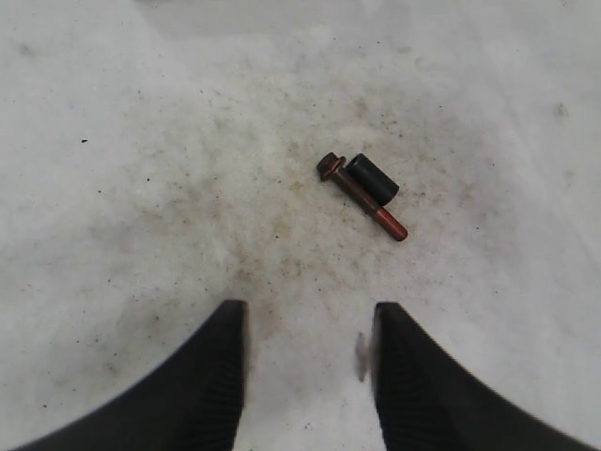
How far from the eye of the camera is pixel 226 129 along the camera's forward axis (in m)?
0.272

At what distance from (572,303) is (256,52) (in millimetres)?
295

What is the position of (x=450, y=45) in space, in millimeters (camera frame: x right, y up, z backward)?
(121, 130, -380)

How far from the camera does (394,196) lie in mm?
312

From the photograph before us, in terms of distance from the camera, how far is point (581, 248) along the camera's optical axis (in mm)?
376

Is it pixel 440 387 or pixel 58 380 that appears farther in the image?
pixel 58 380

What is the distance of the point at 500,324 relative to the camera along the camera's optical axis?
0.318 meters

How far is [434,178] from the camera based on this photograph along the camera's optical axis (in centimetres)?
33.1

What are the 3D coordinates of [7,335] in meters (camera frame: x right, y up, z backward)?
(-0.125, -0.055, -0.199)

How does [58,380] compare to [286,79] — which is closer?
[58,380]

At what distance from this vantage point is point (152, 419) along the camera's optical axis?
6.8 cm

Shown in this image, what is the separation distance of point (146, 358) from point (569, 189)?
353 millimetres

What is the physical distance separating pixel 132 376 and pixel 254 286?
7.2 centimetres

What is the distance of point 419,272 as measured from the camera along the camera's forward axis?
30.2 centimetres

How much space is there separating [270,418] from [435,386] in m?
0.179

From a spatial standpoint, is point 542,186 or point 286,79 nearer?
point 286,79

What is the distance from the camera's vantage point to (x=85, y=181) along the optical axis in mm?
230
